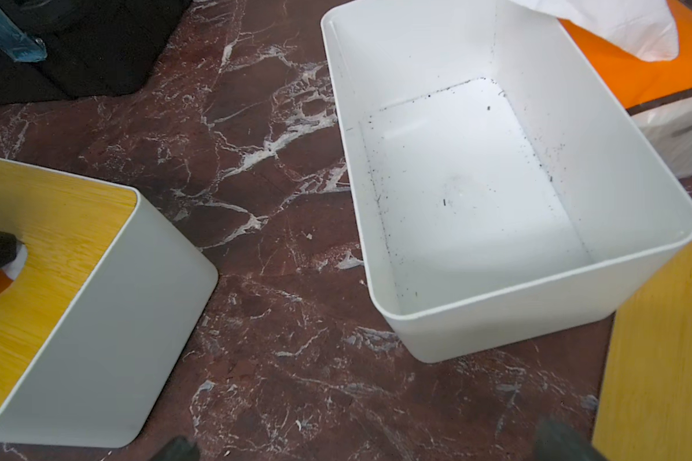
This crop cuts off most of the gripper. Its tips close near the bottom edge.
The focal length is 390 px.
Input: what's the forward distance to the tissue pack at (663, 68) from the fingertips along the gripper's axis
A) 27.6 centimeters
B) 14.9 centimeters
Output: B
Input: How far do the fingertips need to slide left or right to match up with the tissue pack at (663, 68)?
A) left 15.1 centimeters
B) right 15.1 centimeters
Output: B
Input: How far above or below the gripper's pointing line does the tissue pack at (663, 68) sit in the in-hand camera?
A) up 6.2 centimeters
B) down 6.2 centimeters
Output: A
